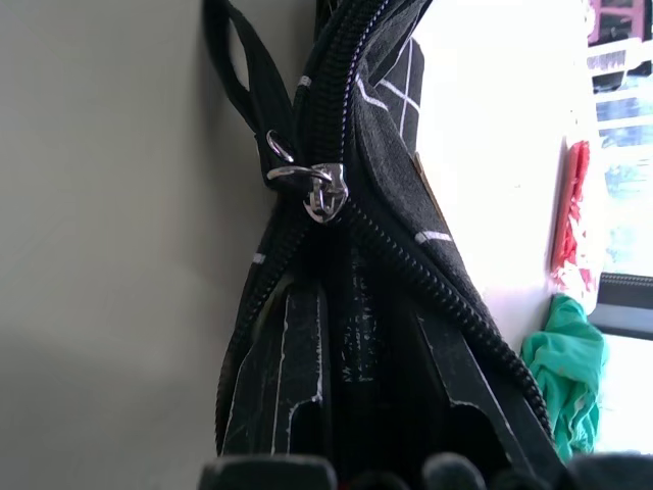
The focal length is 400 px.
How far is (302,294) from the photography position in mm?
74

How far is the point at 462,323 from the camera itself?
0.07 metres

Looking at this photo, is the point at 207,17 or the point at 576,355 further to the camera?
the point at 576,355

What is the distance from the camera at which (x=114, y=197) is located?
0.08 m

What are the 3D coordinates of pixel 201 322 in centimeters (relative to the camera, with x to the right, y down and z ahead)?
(-2.9, 1.9, 9.7)

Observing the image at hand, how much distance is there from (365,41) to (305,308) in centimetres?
5.3

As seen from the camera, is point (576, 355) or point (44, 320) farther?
point (576, 355)

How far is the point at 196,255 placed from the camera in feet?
0.32

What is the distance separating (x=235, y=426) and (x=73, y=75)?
0.07 m

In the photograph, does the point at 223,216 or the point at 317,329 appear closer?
the point at 317,329

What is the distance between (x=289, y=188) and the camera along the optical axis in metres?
0.08

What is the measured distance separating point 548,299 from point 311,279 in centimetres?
42.9

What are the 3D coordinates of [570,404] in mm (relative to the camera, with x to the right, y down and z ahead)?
(194, 124, 308)

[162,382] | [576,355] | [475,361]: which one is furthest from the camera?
[576,355]

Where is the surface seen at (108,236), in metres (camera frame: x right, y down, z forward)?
(-0.043, -0.002, 0.082)

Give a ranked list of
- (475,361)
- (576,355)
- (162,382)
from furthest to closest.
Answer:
(576,355) → (162,382) → (475,361)

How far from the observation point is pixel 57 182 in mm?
74

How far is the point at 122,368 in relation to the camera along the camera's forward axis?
0.09 meters

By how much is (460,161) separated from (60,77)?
19.8 centimetres

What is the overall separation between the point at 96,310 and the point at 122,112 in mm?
41

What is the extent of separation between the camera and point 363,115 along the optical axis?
85 millimetres

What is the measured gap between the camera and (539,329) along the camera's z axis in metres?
0.40

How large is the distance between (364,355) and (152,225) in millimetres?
54
